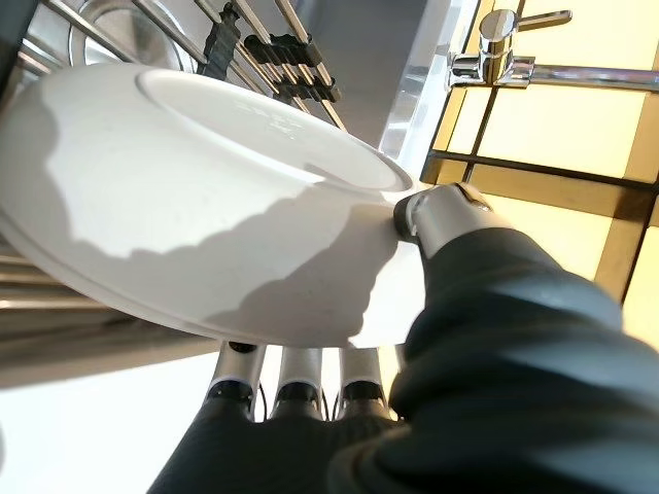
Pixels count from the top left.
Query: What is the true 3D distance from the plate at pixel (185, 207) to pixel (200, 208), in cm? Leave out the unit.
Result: 0.4
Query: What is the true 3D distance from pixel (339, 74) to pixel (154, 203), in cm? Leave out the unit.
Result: 46.6
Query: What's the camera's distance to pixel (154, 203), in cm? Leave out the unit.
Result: 8.8
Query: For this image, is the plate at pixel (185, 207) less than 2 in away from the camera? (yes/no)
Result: No.
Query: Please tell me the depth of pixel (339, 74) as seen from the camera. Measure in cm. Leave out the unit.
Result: 47.3
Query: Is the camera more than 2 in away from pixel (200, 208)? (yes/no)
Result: Yes.
